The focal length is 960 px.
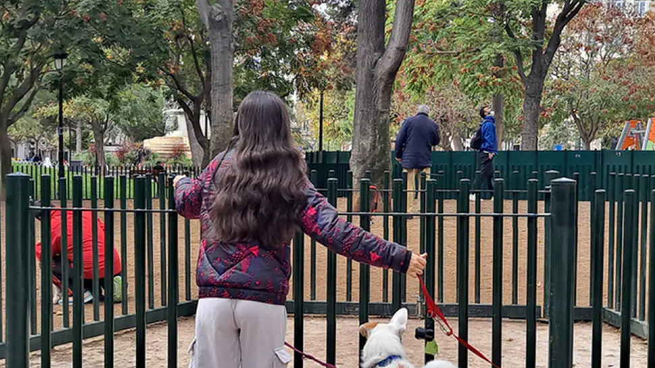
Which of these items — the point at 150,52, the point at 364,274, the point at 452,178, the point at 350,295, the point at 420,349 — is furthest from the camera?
the point at 150,52

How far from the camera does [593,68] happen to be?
49.9 meters

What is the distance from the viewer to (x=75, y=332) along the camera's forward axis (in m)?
5.13

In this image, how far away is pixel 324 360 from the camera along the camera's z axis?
7.32 metres

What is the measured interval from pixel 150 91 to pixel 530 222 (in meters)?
48.2

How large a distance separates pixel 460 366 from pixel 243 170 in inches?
58.9

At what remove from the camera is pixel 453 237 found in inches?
456

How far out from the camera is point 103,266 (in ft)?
30.6

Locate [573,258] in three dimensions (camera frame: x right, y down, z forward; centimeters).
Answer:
(120, 36, 462)

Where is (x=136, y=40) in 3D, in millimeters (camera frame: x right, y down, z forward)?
(-4690, -3527, 24210)

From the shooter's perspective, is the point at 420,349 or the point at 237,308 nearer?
the point at 237,308

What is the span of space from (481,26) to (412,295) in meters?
19.0

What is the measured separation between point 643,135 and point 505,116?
757 centimetres

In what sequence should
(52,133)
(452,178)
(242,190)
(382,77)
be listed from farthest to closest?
(52,133) > (452,178) > (382,77) > (242,190)

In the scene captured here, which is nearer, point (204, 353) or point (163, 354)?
point (204, 353)

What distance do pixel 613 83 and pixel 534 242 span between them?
4489cm

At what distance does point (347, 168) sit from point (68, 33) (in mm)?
7239

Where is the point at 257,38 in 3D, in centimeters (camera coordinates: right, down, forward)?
(-199, -416, 2792)

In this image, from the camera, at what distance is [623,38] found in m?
48.0

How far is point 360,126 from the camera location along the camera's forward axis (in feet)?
51.9

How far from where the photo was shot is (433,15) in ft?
93.2

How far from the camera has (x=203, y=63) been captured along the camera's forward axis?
31.6 meters

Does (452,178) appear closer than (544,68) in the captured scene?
Yes
